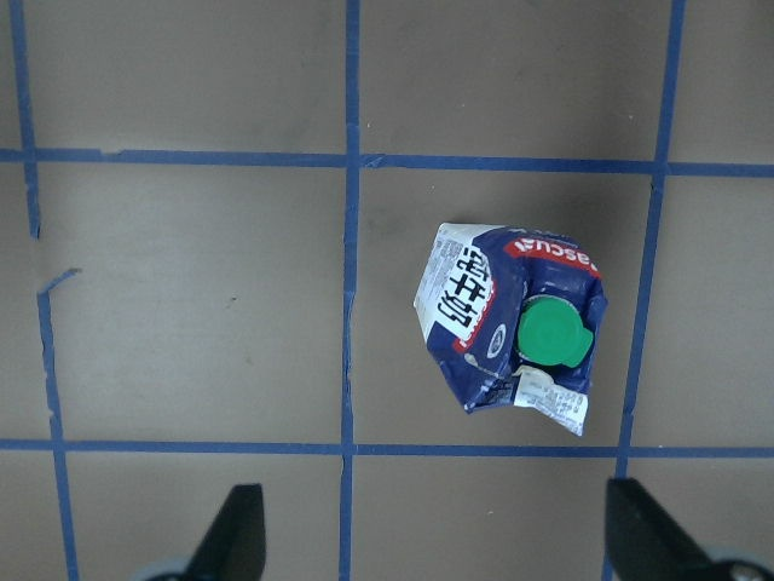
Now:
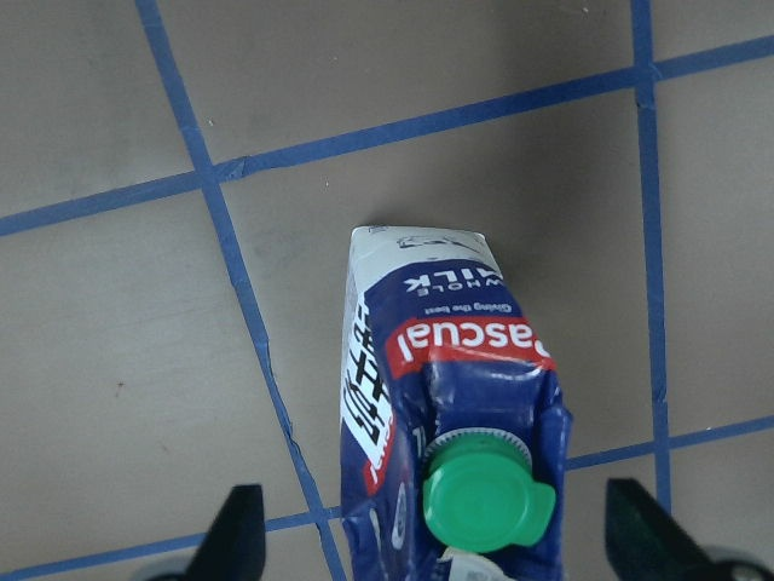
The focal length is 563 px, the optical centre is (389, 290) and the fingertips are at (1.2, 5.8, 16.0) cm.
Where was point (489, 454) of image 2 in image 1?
[562, 304]
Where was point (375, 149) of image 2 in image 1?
[472, 171]
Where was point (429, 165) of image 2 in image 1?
[505, 192]
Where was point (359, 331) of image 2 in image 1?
[463, 262]
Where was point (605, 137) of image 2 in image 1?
[626, 203]
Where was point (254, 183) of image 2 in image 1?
[383, 174]
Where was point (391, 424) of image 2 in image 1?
[489, 304]
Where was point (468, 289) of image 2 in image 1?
[551, 236]
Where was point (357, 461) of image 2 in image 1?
[447, 342]
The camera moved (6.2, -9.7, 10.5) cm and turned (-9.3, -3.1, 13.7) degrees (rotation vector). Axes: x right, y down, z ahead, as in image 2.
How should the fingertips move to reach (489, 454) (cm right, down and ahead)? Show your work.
Match in image 1: (562, 304)
Lens distortion: small
Corrected for the turn = (562, 304) rotated by (9.3, 3.1, -13.7) degrees = (586, 166)
Parallax in y = 166 - 454 = -288 px
Pixels from centre = 166 - 290 = -124 px
Depth = (focal length * move down - pixels from centre * move ahead) / parallax = (563 * (-9.7) - (-124) * 10.5) / (-288) = (-5461.1 - (-1302)) / (-288) = -4159.1 / (-288) = 14.4 cm
Right of the camera = (x - centre x) * depth / focal length = (489 - 389) * 14.4 / 563 = 2.6 cm
Down from the camera = (y - centre y) * depth / focal length = (454 - 290) * 14.4 / 563 = 4.2 cm
Offset = (right, down, depth) - fingertips = (2.6, 4.2, 14.4) - (1.2, 5.8, 16.0) = (1.4, -1.6, -1.6) cm
Between the fingers? maybe
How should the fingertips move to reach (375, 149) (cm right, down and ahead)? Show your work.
Match in image 1: (472, 171)
Lens distortion: small
Corrected for the turn = (472, 171) rotated by (9.3, 3.1, -13.7) degrees = (464, 49)
Parallax in y = 49 - 149 = -100 px
Pixels from centre = 49 - 290 = -241 px
Depth = (focal length * move down - pixels from centre * move ahead) / parallax = (563 * (-9.7) - (-241) * 10.5) / (-100) = (-5461.1 - (-2530.5)) / (-100) = -2930.6 / (-100) = 29.3 cm
Right of the camera = (x - centre x) * depth / focal length = (375 - 389) * 29.3 / 563 = -0.7 cm
Down from the camera = (y - centre y) * depth / focal length = (149 - 290) * 29.3 / 563 = -7.3 cm
Offset = (right, down, depth) - fingertips = (-0.7, -7.3, 29.3) - (1.2, 5.8, 16.0) = (-1.9, -13.1, 13.3) cm
Between the fingers? no
